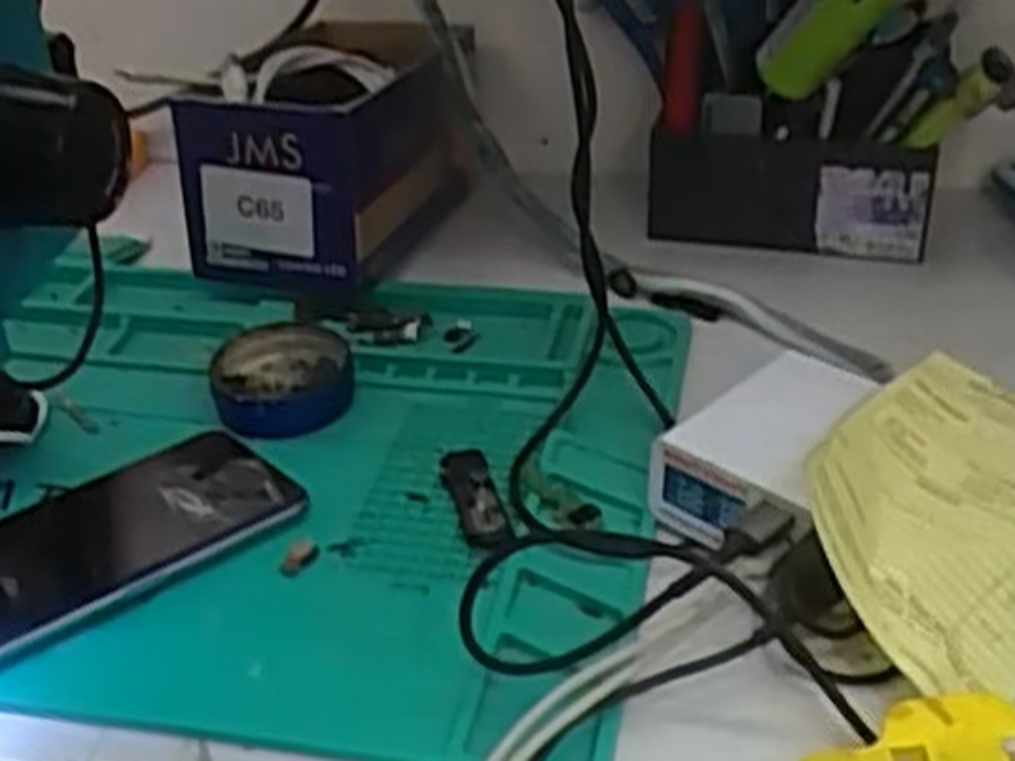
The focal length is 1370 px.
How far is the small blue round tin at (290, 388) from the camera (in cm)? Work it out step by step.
Opposite edges: (207, 378), (355, 378)
True span ≈ 6.8 cm
Span in pixels = 355 - 207 = 148 px
Depth = focal length · true span / span in pixels = 1370 · 6.8 / 148 = 62.9 cm
